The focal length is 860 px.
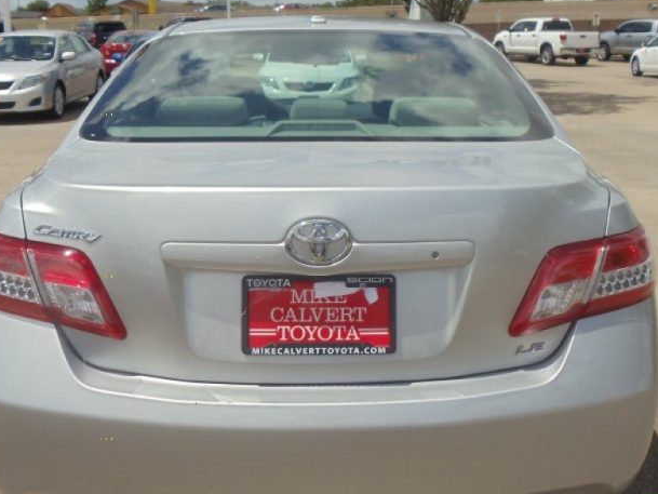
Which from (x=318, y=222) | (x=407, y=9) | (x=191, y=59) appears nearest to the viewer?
(x=318, y=222)

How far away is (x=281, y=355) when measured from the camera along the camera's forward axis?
2.19 m

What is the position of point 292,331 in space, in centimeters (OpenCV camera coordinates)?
(-9, 21, 219)

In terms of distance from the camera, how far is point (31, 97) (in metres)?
14.8

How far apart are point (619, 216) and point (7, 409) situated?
1694mm

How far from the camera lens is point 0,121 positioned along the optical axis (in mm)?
15239

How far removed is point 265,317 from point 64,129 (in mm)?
12919

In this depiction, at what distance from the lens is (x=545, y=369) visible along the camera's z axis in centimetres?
224

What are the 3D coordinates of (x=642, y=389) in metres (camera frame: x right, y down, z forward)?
(0.82, 0.37, 2.27)

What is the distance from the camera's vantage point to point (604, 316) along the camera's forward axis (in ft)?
7.53

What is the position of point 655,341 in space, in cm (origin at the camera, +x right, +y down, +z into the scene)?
(90, 26, 238)

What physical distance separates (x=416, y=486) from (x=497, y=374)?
0.35m

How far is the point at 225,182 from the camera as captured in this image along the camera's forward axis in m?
2.20

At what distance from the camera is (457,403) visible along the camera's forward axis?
7.04ft

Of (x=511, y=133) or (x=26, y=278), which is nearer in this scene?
(x=26, y=278)

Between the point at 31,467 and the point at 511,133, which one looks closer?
the point at 31,467

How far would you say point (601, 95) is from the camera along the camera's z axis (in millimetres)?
20092

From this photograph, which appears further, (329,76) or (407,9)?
(407,9)

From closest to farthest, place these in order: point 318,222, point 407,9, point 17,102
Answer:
point 318,222 → point 17,102 → point 407,9

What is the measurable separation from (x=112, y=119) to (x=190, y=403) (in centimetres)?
130

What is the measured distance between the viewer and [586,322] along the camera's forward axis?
2277 mm

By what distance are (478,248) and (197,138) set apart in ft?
3.45

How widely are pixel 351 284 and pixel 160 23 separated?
205ft
